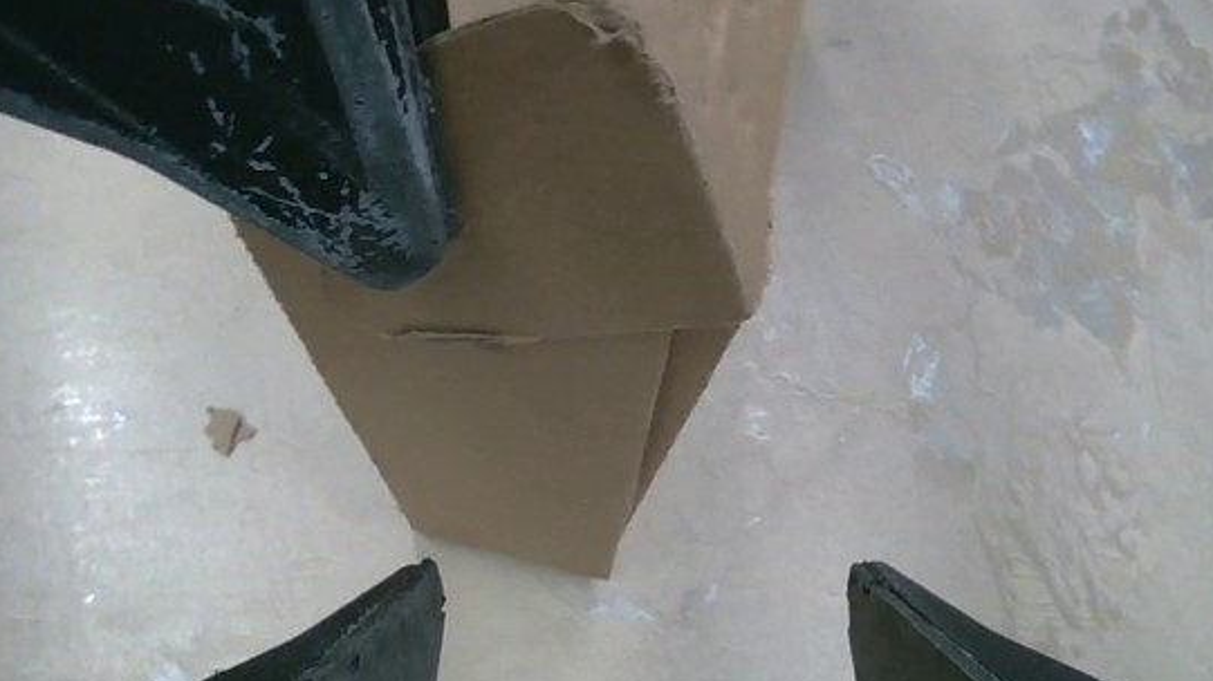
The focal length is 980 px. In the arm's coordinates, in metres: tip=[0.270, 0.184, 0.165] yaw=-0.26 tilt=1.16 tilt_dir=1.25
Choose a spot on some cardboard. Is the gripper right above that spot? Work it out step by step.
Cardboard: at (624, 75)
Going straight down, the gripper lands at: (577, 644)
Offset right in the image ≈ -0.013 m (as if seen from straight overhead; perspective puts the point's pixel right of the landing spot)
Offset up in the image ≈ 0.030 m
Image right, in the arm's axes = (cos(yaw), sin(yaw)) = (cos(-0.26), sin(-0.26)) = (0.966, -0.257)
Image up, in the arm's axes = (-sin(yaw), cos(yaw)) = (0.257, 0.966)
Move = offset right × image right + offset up × image up = -0.013 × (0.966, -0.257) + 0.030 × (0.257, 0.966) = (-0.005, 0.032) m
Target = tip + move = (0.270, 0.184) + (-0.005, 0.032) = (0.265, 0.216) m
Distance to move = √((-0.005)² + 0.032²) = 0.032 m
Lined up (within 0.02 m)? 0.032 ≥ 0.02, so no
